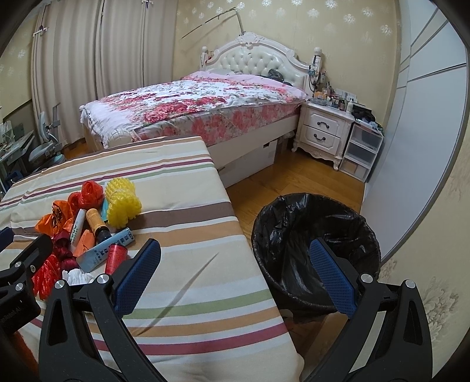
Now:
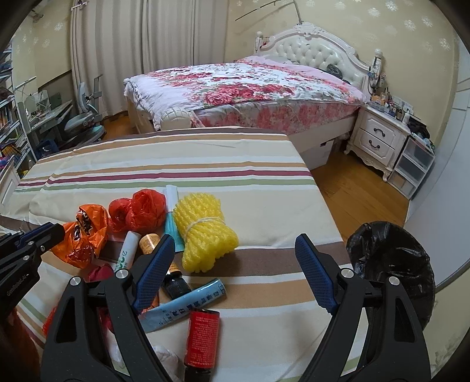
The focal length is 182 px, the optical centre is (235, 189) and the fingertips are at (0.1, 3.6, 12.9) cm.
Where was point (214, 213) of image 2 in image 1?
[126, 187]
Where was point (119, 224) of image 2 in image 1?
[75, 207]
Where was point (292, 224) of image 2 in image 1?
[188, 194]
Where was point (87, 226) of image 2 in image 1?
[59, 217]
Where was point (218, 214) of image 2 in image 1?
[129, 188]
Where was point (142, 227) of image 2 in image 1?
[88, 203]
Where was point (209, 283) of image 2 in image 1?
[122, 230]
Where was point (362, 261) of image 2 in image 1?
[278, 228]
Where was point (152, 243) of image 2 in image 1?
[92, 213]
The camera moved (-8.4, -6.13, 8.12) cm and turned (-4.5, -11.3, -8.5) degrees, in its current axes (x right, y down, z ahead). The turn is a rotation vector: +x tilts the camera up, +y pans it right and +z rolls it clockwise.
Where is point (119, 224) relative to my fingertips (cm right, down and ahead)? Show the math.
Match in image 1: (75, 207)
Lens distortion: too large to triangulate
Depth ≈ 16.7 cm
Right of the camera ≈ -12.7 cm
Down from the camera ≈ 3.8 cm
Offset = (right, down, depth) − fingertips = (-12.7, 3.8, 16.7) − (0.1, 3.6, 12.9) = (-12.8, 0.2, 3.8) cm
Between the fingers? no
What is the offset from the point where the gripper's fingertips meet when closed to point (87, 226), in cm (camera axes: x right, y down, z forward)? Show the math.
Match in image 1: (59, 217)
Lens distortion: too large to triangulate
Depth ≈ 13.5 cm
Right of the camera ≈ -15.1 cm
Down from the camera ≈ 3.8 cm
Offset = (right, down, depth) − fingertips = (-15.1, 3.8, 13.5) − (0.1, 3.6, 12.9) = (-15.2, 0.2, 0.6) cm
Between the fingers? no
